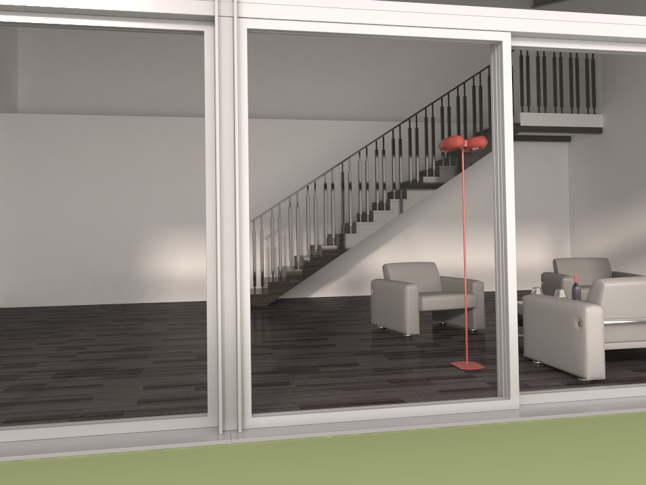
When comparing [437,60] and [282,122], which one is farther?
[437,60]

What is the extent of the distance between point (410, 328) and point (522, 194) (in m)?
5.79

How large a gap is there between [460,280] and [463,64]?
6.58 metres

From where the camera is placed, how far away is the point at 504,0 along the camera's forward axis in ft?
38.9

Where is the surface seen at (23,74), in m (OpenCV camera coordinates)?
(-5.14, -2.88, 10.12)

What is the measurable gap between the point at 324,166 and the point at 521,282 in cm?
415

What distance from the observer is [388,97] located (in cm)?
1140

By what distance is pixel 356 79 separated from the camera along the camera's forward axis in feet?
37.0

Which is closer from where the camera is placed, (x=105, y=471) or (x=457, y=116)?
(x=105, y=471)

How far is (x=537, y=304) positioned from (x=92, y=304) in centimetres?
712

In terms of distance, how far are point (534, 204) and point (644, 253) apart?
219 centimetres

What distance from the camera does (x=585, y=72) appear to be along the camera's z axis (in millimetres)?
10042

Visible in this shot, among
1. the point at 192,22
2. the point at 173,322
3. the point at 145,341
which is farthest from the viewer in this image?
the point at 173,322

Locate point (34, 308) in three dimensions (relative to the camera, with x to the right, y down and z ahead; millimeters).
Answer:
(-4326, 994, 8987)

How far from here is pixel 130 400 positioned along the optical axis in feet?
12.7

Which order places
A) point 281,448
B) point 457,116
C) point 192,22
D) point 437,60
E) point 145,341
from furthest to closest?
point 437,60
point 457,116
point 145,341
point 192,22
point 281,448

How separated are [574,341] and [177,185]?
23.0ft

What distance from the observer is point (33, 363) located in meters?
5.04

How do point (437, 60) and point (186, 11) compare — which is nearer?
point (186, 11)

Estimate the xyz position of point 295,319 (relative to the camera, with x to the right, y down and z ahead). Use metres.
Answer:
(-0.34, 0.95, 7.47)

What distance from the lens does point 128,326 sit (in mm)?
7083

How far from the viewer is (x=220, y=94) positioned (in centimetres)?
316

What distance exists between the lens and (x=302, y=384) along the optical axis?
423cm
